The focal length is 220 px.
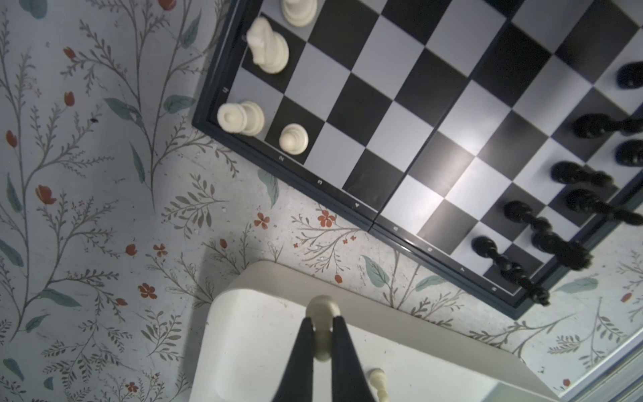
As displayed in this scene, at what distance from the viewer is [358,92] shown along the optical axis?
0.125 metres

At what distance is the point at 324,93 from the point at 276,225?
0.096 m

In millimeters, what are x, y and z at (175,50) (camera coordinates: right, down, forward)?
(-93, -90, 144)

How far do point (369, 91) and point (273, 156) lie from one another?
6.6 cm

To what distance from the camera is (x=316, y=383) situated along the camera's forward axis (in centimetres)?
21.7

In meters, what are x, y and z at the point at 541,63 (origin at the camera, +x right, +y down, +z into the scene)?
(0.112, -0.066, 0.115)

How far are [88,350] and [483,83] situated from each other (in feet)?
1.308

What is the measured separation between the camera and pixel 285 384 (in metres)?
0.062

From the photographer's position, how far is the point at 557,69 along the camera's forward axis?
0.377 ft

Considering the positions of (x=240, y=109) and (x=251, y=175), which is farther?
(x=251, y=175)

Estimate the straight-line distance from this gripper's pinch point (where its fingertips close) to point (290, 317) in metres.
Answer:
0.115

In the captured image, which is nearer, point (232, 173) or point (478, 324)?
point (232, 173)

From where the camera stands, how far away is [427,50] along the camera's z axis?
11.6cm

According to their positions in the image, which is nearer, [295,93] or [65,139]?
[295,93]

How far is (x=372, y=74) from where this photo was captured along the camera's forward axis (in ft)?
0.400

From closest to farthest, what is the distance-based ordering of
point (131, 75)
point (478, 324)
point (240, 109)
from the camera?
point (240, 109) < point (131, 75) < point (478, 324)

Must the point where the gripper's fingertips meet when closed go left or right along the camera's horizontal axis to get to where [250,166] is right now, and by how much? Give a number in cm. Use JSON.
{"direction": "left", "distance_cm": 5.1}

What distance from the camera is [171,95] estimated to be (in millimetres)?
152

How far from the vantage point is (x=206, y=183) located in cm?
16.9

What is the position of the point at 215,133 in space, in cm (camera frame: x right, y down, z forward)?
(-6.4, -3.8, 13.6)

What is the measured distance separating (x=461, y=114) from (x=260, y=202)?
5.48 inches

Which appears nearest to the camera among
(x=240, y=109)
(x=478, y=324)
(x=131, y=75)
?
(x=240, y=109)

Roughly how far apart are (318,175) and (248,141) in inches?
1.84

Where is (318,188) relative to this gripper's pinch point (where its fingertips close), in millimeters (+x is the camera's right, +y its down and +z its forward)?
(-1, -58, 48)

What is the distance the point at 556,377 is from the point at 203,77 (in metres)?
0.367

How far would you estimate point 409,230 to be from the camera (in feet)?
0.481

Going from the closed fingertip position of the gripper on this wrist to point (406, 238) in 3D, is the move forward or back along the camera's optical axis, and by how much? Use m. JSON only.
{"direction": "forward", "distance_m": 0.054}
